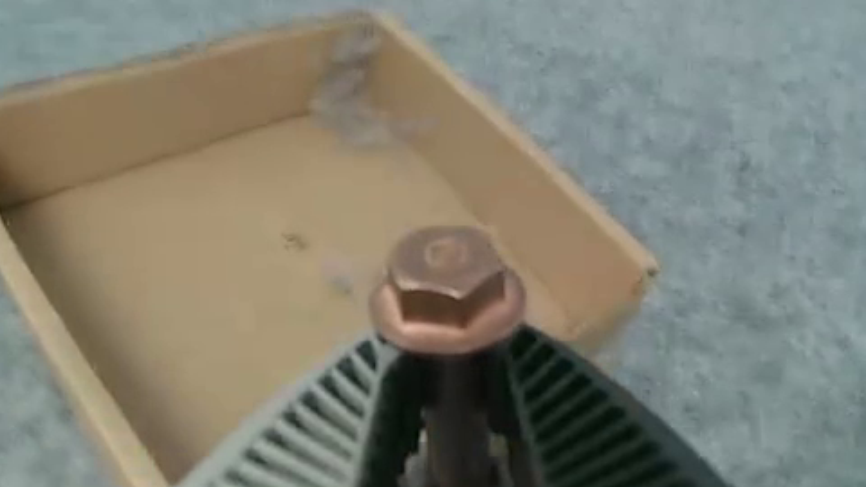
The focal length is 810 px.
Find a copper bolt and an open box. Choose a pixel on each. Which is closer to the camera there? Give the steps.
Copper bolt: pixel (450, 289), depth ≈ 10.3 cm
Open box: pixel (76, 145), depth ≈ 26.5 cm
Depths: 10.3 < 26.5
Closer to the camera: copper bolt
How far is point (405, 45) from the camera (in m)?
0.31
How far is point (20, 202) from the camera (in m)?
0.27
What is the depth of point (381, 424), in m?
0.10
